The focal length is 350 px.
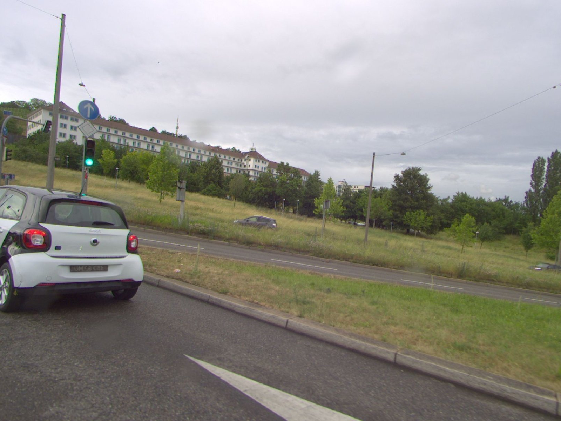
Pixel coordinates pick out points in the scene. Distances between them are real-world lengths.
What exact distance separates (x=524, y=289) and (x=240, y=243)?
16555 millimetres

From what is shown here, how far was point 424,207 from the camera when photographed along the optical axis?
71.3 metres

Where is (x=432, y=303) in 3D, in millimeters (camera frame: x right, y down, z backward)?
(3680, 2165, -8101)

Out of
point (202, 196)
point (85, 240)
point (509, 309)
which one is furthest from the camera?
point (202, 196)

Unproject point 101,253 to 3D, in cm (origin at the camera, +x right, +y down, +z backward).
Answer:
(-239, 55, -482)

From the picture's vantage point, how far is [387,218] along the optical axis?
75.7 meters

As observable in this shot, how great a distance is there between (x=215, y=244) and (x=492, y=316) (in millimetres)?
13792

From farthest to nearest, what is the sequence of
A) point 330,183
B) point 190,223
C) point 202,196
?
point 202,196
point 330,183
point 190,223

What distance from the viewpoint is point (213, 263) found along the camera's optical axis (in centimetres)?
1046

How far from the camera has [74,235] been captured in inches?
181

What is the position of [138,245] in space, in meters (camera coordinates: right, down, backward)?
(-2.13, 0.51, -5.37)

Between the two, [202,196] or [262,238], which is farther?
[202,196]

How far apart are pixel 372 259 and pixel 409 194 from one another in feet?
192

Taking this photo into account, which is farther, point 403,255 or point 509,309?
point 403,255

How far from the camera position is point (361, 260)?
19.3 metres

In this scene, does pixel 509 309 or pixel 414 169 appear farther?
pixel 414 169

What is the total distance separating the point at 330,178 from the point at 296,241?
85.2 ft

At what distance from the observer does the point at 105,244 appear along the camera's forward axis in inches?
191

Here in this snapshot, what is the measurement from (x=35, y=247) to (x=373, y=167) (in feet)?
130

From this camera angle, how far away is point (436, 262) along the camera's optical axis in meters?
20.3

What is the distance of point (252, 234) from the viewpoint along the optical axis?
21439 mm

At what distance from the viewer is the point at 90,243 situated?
15.5ft

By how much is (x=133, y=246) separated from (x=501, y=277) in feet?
70.7
